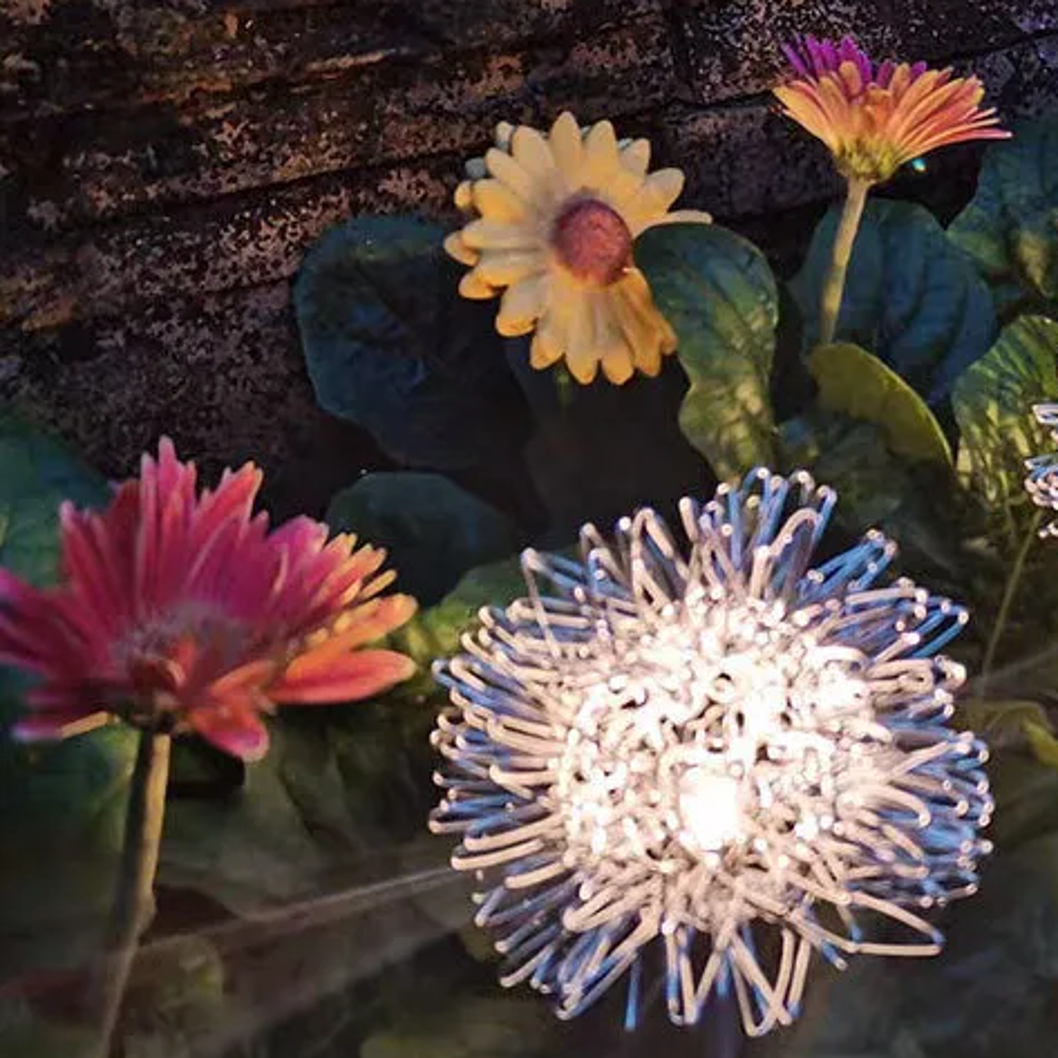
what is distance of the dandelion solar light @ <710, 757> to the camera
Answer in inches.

That's 25 inches.

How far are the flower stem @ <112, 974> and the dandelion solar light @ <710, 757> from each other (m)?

It comes to 0.15 metres.

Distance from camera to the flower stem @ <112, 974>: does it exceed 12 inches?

yes

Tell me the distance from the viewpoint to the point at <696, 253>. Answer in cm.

About 80 centimetres.

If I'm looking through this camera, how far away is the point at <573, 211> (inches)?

I'd say 32 inches.

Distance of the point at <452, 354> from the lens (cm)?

About 87 centimetres.

